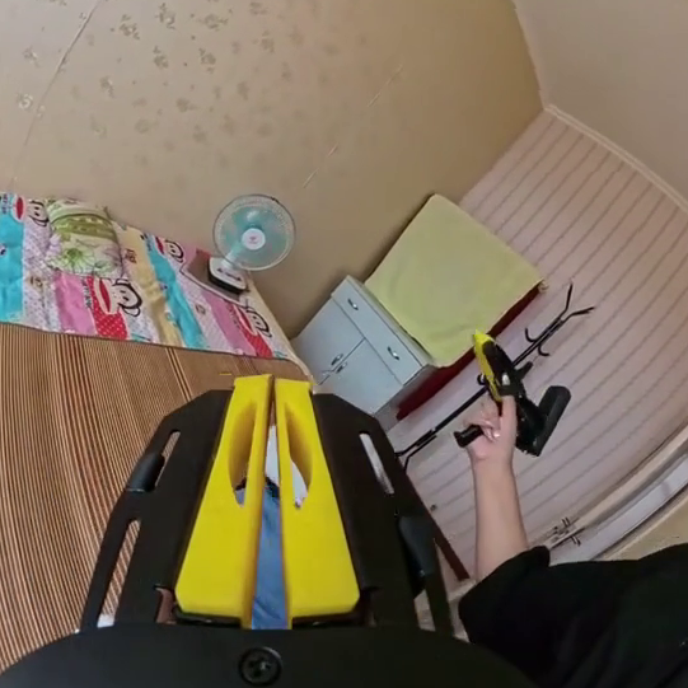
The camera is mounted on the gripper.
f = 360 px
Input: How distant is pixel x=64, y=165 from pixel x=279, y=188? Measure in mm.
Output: 1067 millimeters
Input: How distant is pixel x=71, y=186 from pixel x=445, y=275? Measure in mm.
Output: 2223 millimeters
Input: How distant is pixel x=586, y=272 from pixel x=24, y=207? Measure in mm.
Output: 3192 millimeters
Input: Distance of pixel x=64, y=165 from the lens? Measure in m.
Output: 1.047 meters
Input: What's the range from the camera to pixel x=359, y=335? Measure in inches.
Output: 99.0 inches
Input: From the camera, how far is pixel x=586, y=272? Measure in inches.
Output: 89.2 inches
